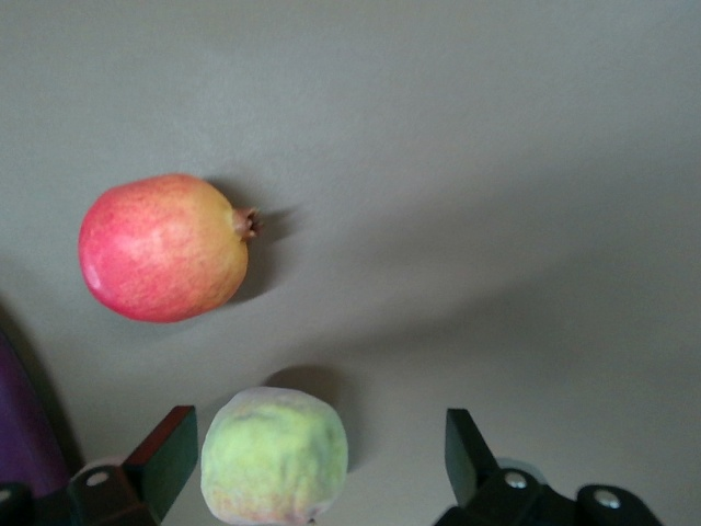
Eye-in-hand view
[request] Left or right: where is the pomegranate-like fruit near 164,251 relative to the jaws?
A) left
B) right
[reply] A)
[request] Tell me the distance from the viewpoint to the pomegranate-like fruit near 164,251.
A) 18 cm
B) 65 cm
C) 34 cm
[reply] A)
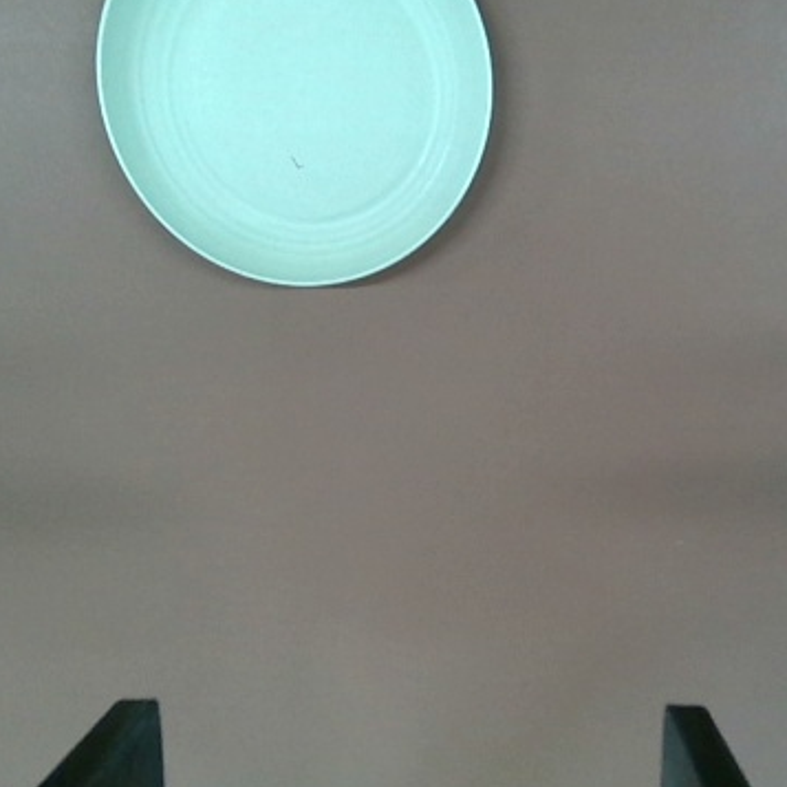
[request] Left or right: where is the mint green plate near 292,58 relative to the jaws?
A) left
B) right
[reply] A)
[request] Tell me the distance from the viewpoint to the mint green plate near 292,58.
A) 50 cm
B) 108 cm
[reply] A)
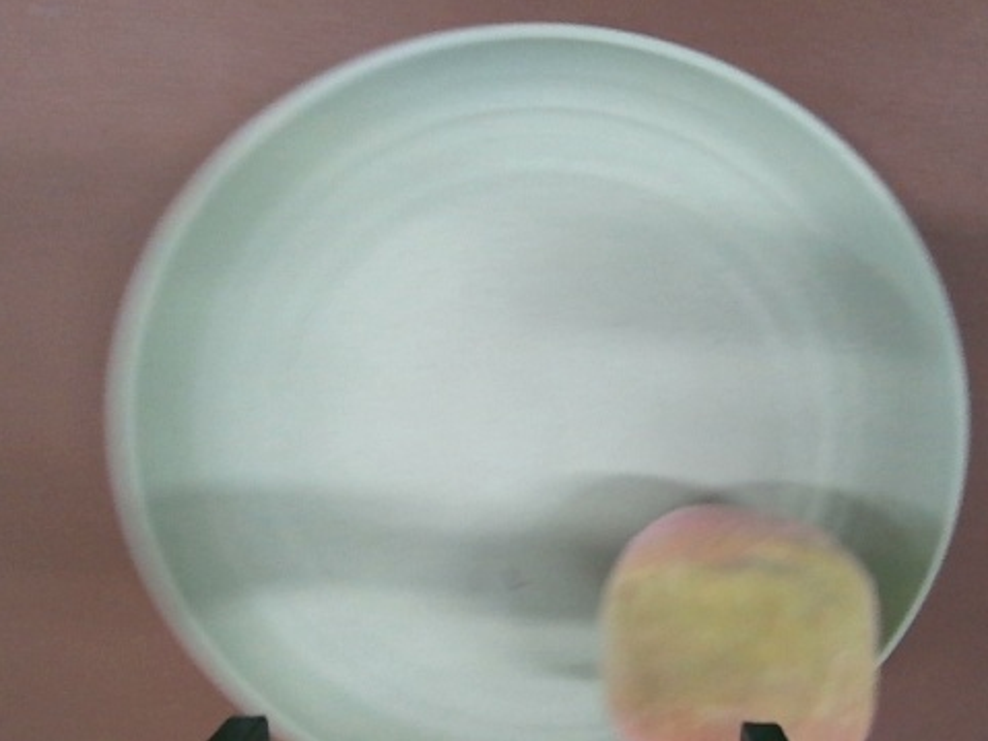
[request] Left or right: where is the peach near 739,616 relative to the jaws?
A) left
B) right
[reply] B)
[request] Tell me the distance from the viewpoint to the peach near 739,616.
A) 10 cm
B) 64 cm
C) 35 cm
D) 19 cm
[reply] D)
